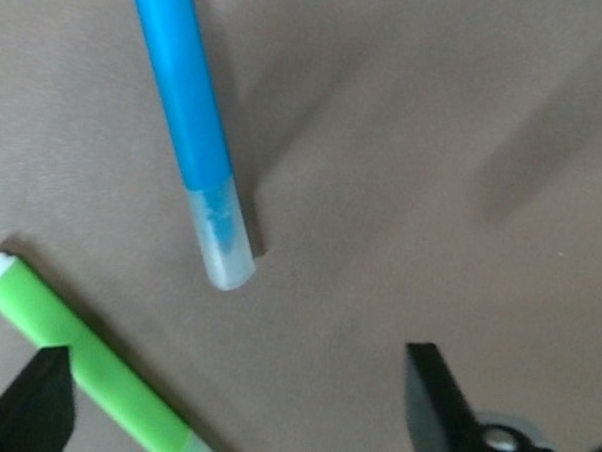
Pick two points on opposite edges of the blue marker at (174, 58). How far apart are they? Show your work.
Actual size ≈ 1.4 cm
Endpoints: (152, 64), (204, 51)
Size in the image = √((204 − 152)² + (64 − 51)²) = 54 px
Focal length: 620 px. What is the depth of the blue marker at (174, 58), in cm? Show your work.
Depth = focal length × actual size / size in the image = 620 × 1.4 / 54 = 16.1 cm
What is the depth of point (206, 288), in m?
0.211
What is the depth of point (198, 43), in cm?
17.2
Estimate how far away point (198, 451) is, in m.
0.229
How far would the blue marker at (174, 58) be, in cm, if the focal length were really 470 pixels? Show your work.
Depth = focal length × actual size / size in the image = 470 × 1.4 / 54 = 12.2 cm
